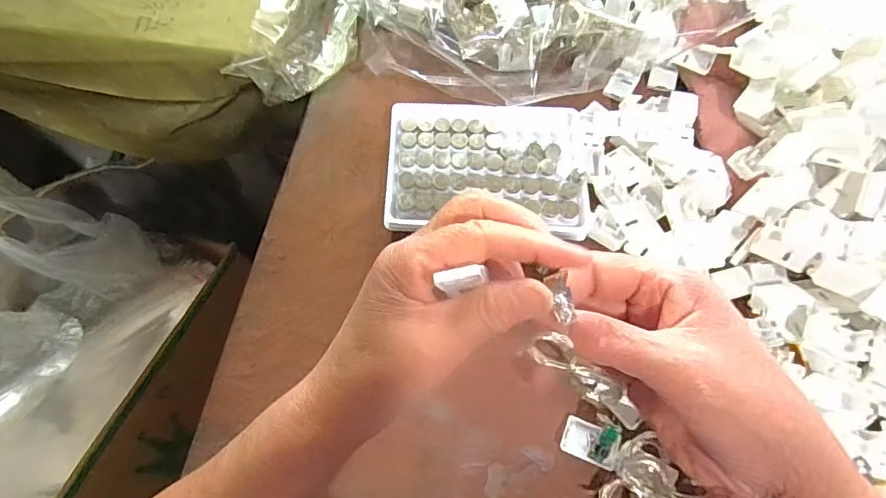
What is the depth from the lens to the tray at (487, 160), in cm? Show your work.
Opposite edges: (387, 165), (587, 175)
True span across the line of sight ≈ 13.6 cm
Span in the image = √((587 - 387)² + (175 - 165)²) = 200 px
Focal length ≈ 510 px
Depth = focal length × true span / span in the image = 510 × 13.6 / 200 = 34.7 cm
